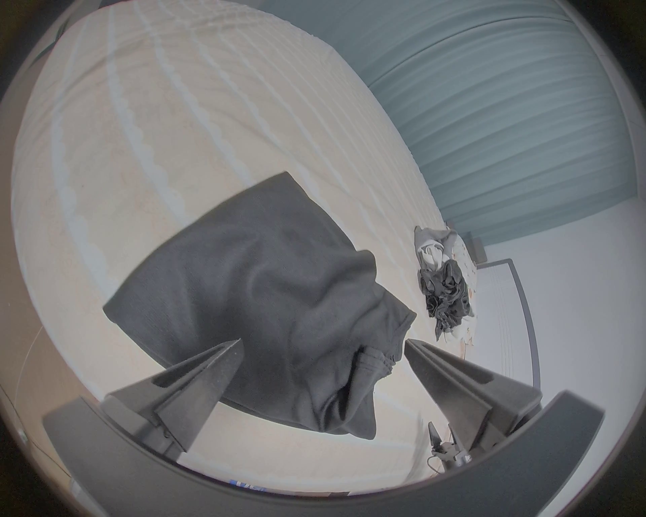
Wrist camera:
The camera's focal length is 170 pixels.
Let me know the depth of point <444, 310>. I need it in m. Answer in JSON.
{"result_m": 0.475}

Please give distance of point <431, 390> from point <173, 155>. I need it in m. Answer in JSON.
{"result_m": 0.245}

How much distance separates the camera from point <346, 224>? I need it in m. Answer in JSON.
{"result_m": 0.254}

